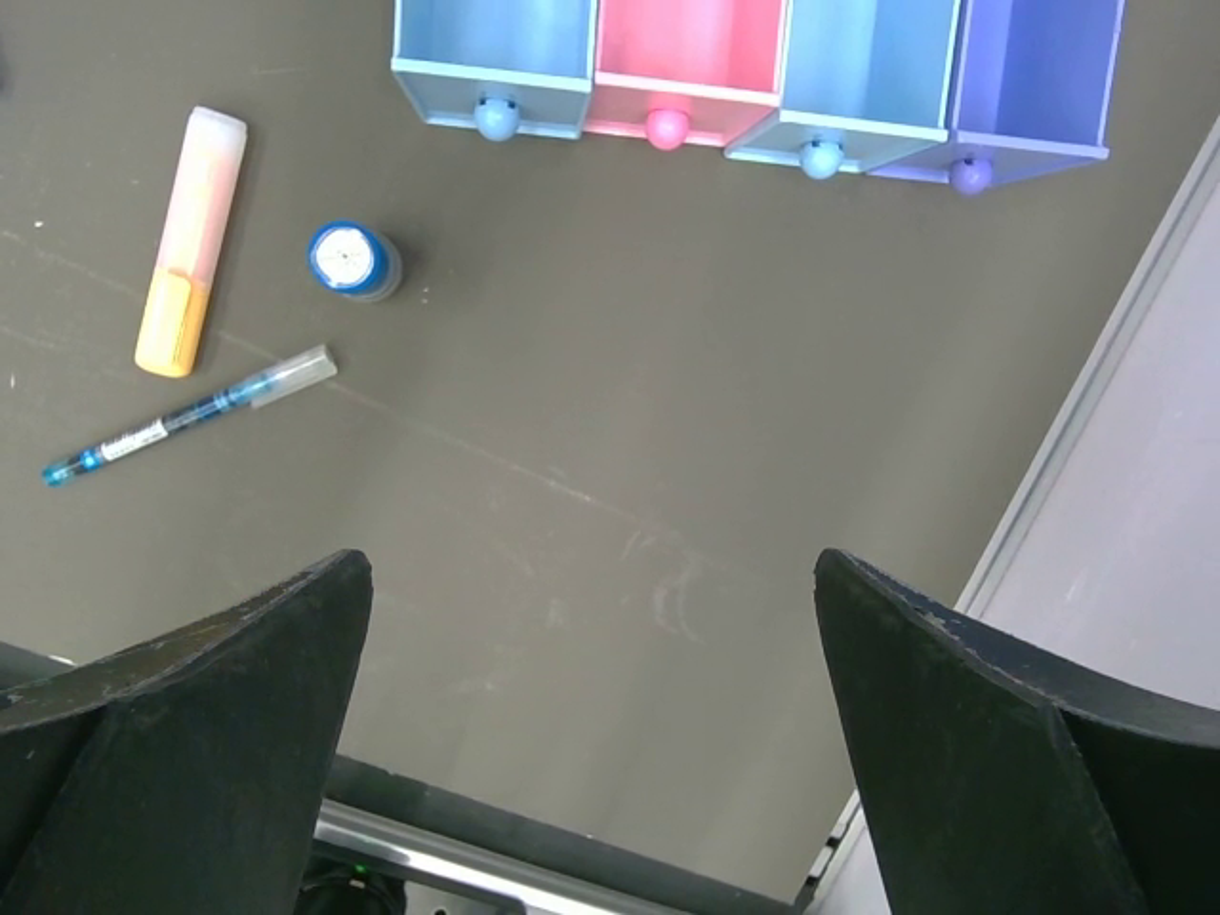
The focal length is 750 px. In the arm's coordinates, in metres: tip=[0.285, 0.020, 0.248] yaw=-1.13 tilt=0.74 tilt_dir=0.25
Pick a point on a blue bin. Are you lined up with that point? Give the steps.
Blue bin: pixel (527, 84)
Spot straight below the gripper: (518, 435)
Error right in the image ≈ -0.001 m
Error up in the image ≈ 0.140 m
Image right, in the arm's axes = (cos(yaw), sin(yaw)) = (cos(-1.13), sin(-1.13)) = (0.427, -0.904)
Image up, in the arm's axes = (-sin(yaw), cos(yaw)) = (0.904, 0.427)
Move = error right × image right + error up × image up = -0.001 × (0.427, -0.904) + 0.140 × (0.904, 0.427) = (0.126, 0.061) m
New position = tip + move = (0.285, 0.020) + (0.126, 0.061) = (0.411, 0.081) m
Length of the move = √(0.126² + 0.061²) = 0.140 m
Lined up (within 0.02 m)? 0.140 ≥ 0.02, so no
